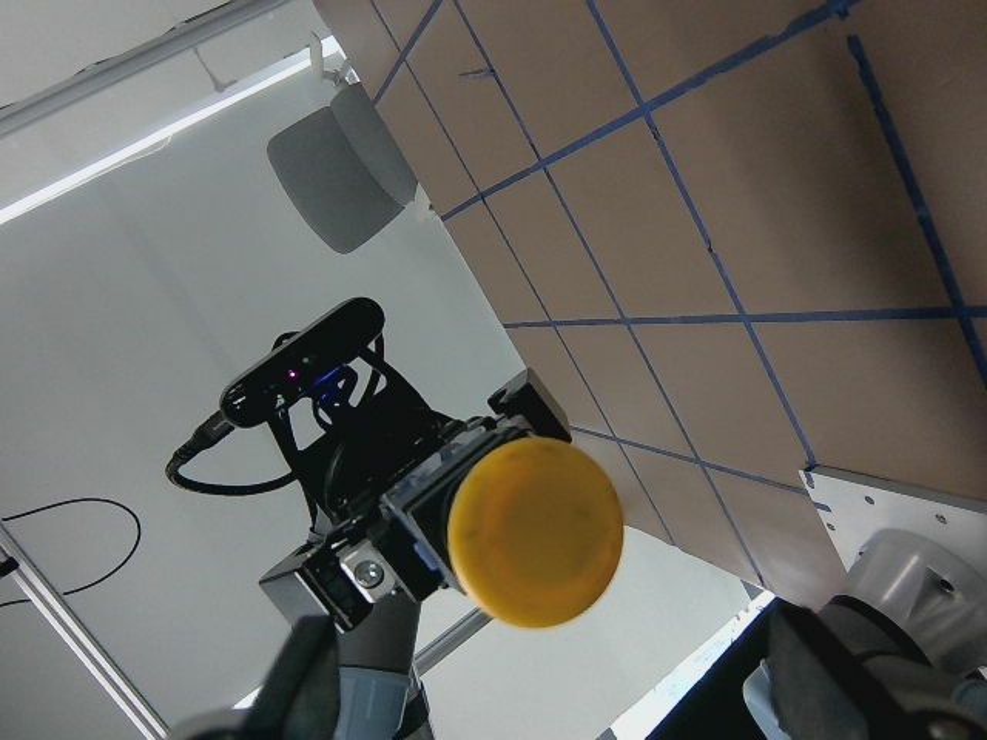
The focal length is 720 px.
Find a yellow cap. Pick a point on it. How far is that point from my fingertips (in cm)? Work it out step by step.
Where the fingertips would meet: pixel (549, 628), depth ~ 16.0 cm
Yellow cap: pixel (535, 520), depth ~ 15.7 cm
Ahead = object depth - fingertip depth = 15.7 - 16.0 = -0.3 cm
Right of the fingertips ~ -0.3 cm
Down from the fingertips ~ -2.5 cm
Distance = sqrt(ahead**2 + right**2 + down**2) = sqrt((-0.3)**2 + (-0.3)**2 + (-2.5)**2) = 2.5 cm
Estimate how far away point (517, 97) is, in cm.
88.4
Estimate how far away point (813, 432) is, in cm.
76.9
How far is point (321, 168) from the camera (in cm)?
221.9
